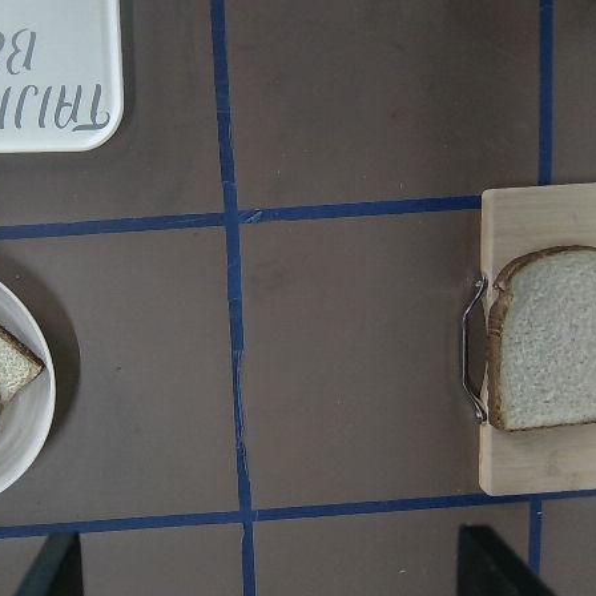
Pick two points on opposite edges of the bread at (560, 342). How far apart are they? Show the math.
Actual size ≈ 13.2 cm
Endpoints: (557, 248), (564, 423)
Size in pixels = √((564 - 557)² + (423 - 248)²) = 175 px
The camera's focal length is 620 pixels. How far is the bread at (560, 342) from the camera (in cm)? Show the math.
Depth = focal length · actual size / size in pixels = 620 · 13.2 / 175 = 46.8 cm
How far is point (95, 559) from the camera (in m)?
0.50
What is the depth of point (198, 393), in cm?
48.1
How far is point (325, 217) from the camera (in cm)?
46.2
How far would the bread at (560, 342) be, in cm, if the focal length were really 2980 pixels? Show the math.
Depth = focal length · actual size / size in pixels = 2980 · 13.2 / 175 = 224.8 cm
